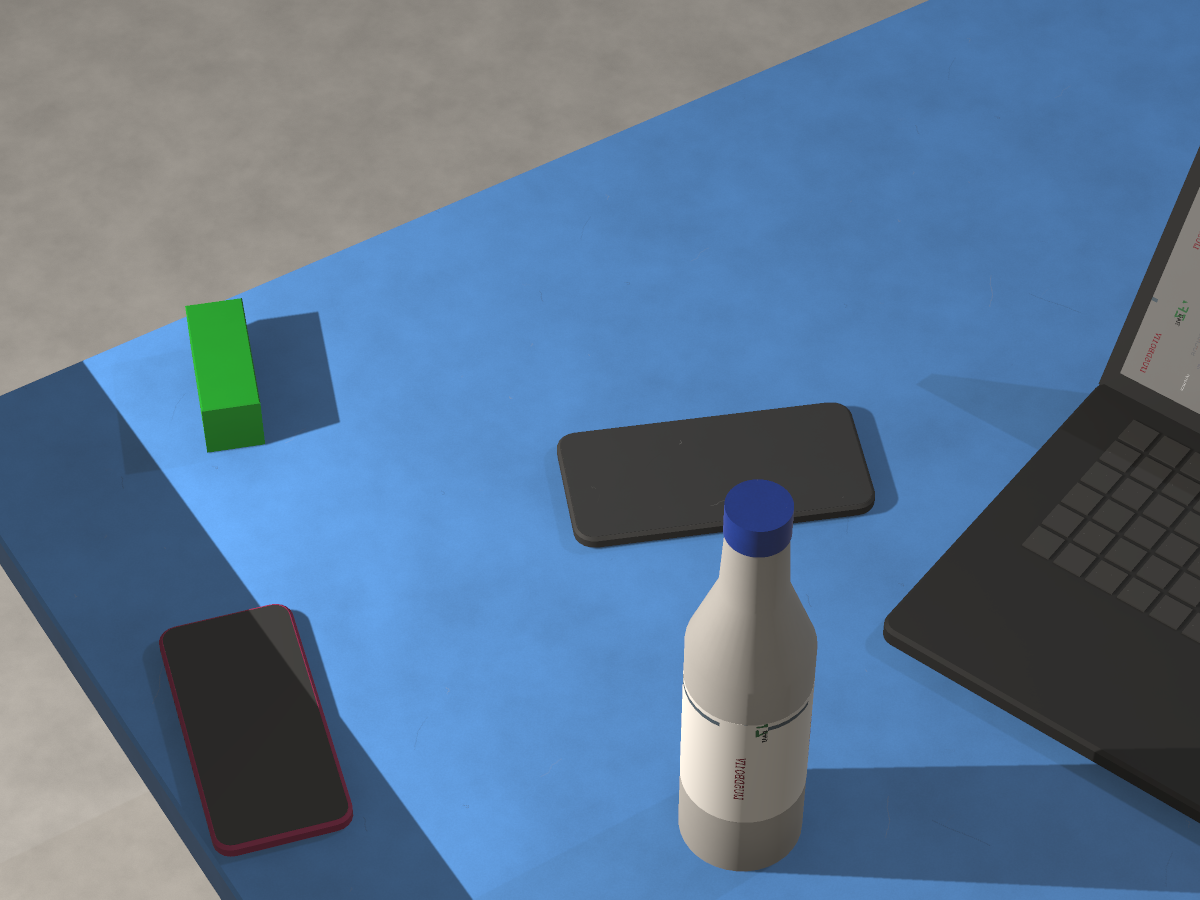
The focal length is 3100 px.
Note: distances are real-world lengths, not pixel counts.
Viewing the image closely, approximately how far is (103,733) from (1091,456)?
1.190 meters

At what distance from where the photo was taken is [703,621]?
1380mm

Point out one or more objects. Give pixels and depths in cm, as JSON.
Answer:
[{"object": "block", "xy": [225, 375], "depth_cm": 165.4}, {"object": "bottle", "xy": [747, 693], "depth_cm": 137.9}]

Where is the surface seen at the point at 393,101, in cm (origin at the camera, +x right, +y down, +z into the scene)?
(-20.8, -35.2, 313.1)

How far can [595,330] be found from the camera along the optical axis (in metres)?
1.724

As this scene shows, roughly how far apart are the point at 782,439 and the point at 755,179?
21.3cm

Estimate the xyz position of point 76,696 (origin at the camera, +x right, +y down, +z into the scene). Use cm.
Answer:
(-44.3, 20.8, 262.2)

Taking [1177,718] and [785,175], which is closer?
[1177,718]

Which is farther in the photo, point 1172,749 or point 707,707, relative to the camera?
point 1172,749

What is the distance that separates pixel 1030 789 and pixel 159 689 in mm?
435

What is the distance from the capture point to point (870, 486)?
1636mm

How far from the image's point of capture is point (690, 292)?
68.66 inches

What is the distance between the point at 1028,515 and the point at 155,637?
45.5 cm

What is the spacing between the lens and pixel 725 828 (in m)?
1.457

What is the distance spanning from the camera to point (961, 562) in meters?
1.595

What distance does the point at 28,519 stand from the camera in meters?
1.630

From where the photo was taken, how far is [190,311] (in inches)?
66.37

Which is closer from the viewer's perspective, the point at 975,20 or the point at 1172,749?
the point at 1172,749
